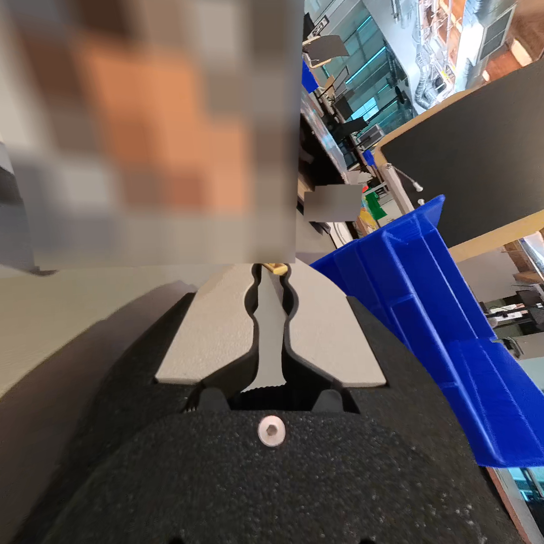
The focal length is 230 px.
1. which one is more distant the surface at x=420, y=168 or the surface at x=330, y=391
the surface at x=420, y=168
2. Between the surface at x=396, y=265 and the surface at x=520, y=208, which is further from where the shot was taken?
the surface at x=520, y=208
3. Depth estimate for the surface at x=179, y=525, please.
approx. 3.8 cm
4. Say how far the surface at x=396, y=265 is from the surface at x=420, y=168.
approx. 46.0 cm
